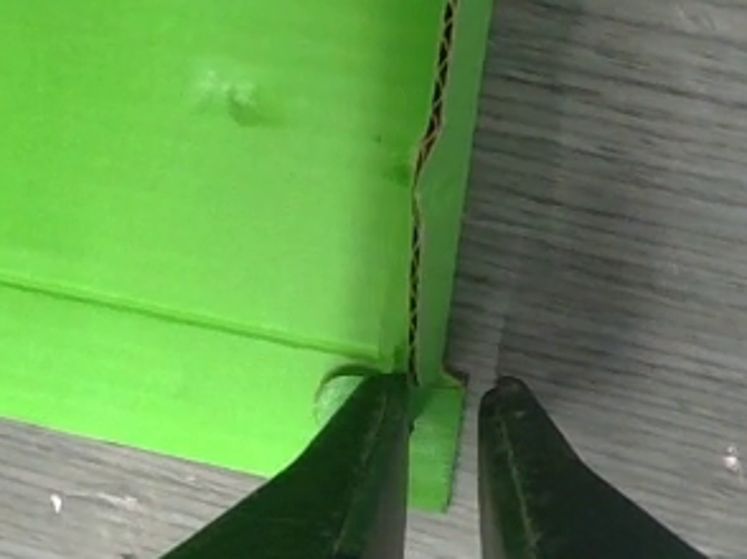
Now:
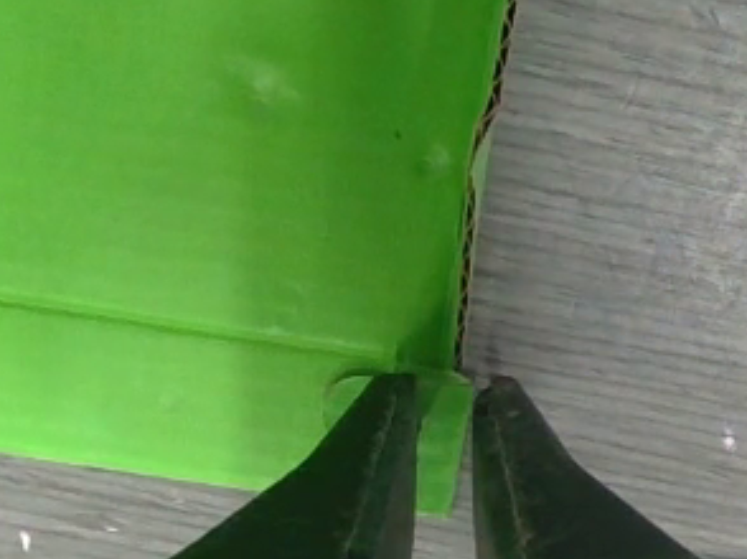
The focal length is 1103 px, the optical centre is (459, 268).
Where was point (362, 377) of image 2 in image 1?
[355, 376]
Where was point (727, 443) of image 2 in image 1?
[730, 462]
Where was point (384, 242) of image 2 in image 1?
[370, 245]
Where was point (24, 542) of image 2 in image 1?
[56, 505]
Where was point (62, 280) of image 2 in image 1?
[72, 269]
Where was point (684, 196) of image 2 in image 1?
[680, 209]
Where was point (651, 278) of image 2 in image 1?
[646, 291]
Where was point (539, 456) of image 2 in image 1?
on the gripper
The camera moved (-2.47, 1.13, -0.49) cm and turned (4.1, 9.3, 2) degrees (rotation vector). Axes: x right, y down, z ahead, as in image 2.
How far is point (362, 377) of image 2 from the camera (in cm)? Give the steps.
Match in image 1: (355, 376)
Lens distortion: small
Without the rotation = (355, 376) rotated by (-4.1, -9.3, -2) degrees = (173, 468)
Shift in x = 173 - 362 = -189 px
Pixels from centre = 173 - 459 = -286 px
Depth = (focal length · move right - pixels from centre · move ahead) / shift = (1103 · (-2.47) - (-286) · (-0.49)) / (-189) = (-2724.41 - 140.14) / (-189) = -2864.55 / (-189) = 15.2 cm
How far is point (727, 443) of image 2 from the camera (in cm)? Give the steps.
Match in image 1: (730, 462)
Lens distortion: small
Without the rotation = (730, 462) rotated by (-4.1, -9.3, -2) degrees = (556, 532)
Shift in x = 556 - 727 = -171 px
Pixels from centre = 556 - 459 = 97 px
Depth = (focal length · move right - pixels from centre · move ahead) / shift = (1103 · (-2.47) - 97 · (-0.49)) / (-171) = (-2724.41 - (-47.53)) / (-171) = -2676.88 / (-171) = 15.7 cm
